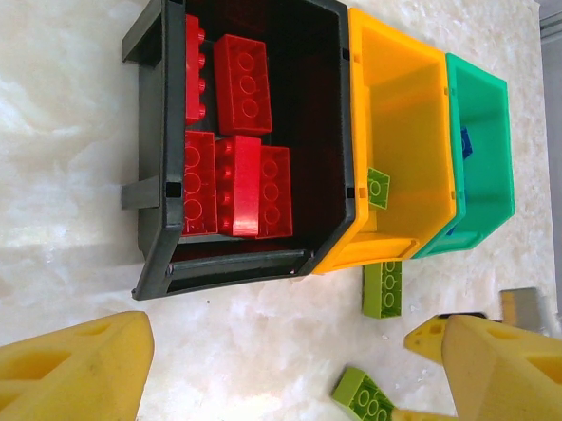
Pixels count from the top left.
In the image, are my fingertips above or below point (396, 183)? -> below
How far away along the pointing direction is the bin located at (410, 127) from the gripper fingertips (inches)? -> 10.2 in
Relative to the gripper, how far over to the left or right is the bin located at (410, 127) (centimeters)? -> right 10.1 cm
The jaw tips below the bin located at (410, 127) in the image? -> yes
